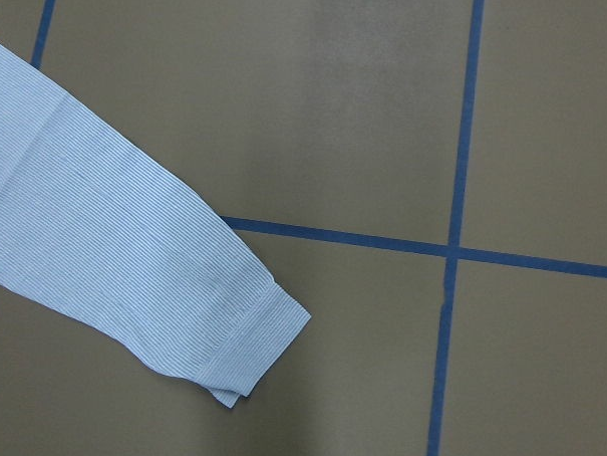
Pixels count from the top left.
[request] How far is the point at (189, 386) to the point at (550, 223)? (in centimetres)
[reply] about 33.8 cm
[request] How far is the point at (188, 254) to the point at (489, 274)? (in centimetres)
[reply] about 25.9 cm
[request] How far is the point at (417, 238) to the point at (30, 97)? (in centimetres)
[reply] about 37.5 cm
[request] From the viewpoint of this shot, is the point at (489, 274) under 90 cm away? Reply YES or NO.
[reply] YES
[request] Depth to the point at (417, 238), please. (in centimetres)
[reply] about 40.0 cm
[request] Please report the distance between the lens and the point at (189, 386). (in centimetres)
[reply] about 39.8 cm
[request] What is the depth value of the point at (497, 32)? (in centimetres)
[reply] about 41.5 cm
